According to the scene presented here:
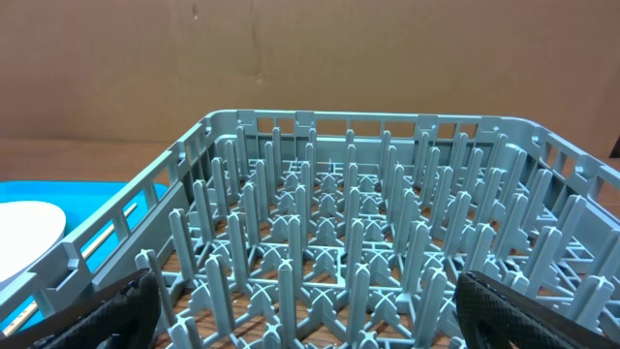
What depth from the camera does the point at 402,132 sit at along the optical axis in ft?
1.630

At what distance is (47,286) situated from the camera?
8.16 inches

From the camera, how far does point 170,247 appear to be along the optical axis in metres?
0.349

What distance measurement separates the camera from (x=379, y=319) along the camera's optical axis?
0.265 m

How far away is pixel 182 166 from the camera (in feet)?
1.276

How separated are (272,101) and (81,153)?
0.385 meters

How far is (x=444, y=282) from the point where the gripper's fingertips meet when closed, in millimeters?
150

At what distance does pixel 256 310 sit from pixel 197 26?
476 mm

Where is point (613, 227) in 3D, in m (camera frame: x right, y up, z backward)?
(0.313, -0.055, -0.319)

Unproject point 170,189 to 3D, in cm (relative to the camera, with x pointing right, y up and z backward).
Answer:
(-15.7, -1.9, -35.9)

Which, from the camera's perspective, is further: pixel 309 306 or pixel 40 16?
pixel 40 16

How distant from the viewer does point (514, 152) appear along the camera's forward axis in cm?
44.5

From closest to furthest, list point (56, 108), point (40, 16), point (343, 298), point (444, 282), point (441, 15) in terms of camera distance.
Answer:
1. point (444, 282)
2. point (343, 298)
3. point (441, 15)
4. point (40, 16)
5. point (56, 108)

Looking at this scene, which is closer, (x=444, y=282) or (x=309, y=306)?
(x=444, y=282)

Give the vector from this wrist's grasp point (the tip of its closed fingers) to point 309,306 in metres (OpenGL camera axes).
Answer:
(0.002, -0.086, -0.188)

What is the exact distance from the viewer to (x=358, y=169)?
490 mm

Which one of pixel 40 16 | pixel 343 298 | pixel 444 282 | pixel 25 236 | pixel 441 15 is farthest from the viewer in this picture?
pixel 40 16

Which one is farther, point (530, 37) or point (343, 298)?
point (530, 37)

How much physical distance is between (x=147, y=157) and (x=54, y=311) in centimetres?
41.7

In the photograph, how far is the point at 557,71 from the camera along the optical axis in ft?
1.722

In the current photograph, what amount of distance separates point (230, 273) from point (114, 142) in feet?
1.585

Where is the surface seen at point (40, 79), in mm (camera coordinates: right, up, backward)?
(-520, 183, -606)

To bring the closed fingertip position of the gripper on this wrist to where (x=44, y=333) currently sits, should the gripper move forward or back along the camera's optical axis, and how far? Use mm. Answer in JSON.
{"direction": "back", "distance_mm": 37}

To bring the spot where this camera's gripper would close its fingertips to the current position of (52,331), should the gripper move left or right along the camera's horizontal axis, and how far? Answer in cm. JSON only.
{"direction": "left", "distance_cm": 4.8}

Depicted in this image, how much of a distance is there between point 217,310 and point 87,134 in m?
0.591

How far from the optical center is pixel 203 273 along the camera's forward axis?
1.051 ft

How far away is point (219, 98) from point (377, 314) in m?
0.474
